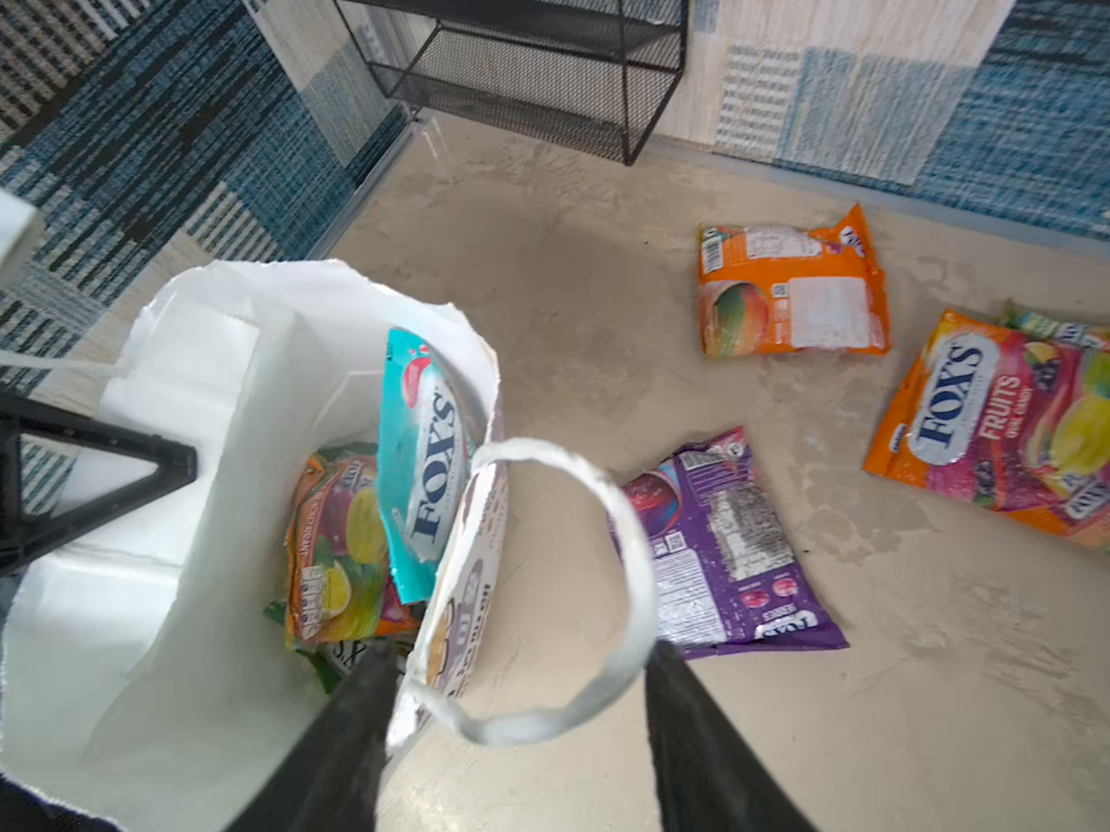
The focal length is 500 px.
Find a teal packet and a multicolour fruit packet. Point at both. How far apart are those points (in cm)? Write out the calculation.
Teal packet: at (431, 421), depth: about 25.2 cm
Multicolour fruit packet: at (1038, 430), depth: about 34.2 cm
Difference in the image plane: about 40.0 cm
Depth difference = 34.2 - 25.2 = 9.0 cm
Distance = sqrt(difference in the image plane^2 + depth difference^2) = sqrt(40.0^2 + 9.0^2) = 41.0 cm
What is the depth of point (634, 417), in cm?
45.3
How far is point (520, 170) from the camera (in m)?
0.615
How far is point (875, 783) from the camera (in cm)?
32.0
